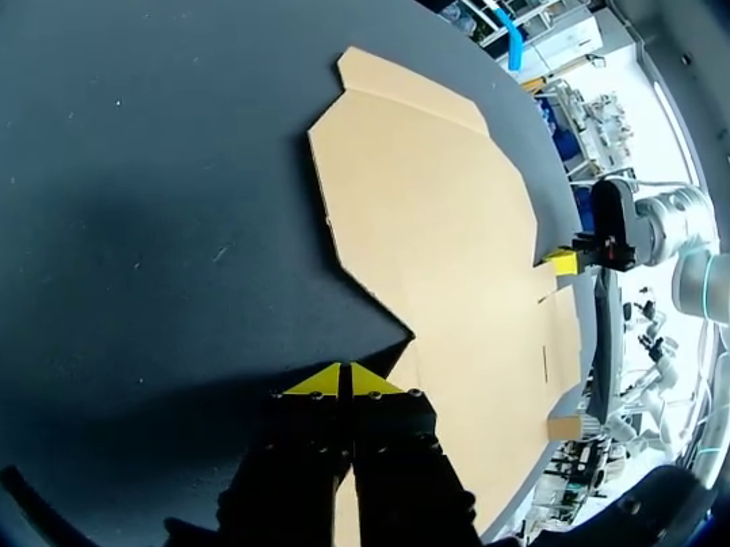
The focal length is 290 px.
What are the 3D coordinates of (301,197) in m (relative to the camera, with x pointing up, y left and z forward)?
(0.032, 0.026, 0.113)

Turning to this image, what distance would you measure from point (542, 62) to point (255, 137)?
442.8 cm

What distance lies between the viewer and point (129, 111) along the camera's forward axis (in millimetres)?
70

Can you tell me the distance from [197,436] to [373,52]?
24.7 centimetres

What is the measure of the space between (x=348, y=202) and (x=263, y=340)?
6.6cm

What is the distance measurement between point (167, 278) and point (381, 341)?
0.298 ft

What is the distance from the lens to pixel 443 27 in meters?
0.288

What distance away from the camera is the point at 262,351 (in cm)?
9.4

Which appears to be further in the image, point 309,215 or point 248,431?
point 309,215

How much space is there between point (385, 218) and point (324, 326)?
5.8 cm

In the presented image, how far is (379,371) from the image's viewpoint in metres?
0.122

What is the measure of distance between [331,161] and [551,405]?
1.131ft

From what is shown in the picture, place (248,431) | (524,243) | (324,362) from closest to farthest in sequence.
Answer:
1. (248,431)
2. (324,362)
3. (524,243)

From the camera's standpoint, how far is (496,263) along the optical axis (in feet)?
0.655

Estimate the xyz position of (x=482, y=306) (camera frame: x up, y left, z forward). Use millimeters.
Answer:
(-23, -79, 179)

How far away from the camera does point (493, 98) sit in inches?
12.18

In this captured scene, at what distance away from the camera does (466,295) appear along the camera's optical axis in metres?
0.168

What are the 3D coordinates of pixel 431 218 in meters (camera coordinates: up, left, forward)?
(0.031, -0.038, 0.157)

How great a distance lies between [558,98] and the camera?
112.98 inches

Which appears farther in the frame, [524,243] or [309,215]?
[524,243]

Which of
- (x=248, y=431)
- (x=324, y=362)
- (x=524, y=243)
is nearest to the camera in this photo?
(x=248, y=431)

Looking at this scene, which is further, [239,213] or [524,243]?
[524,243]

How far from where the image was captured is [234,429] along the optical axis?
82mm
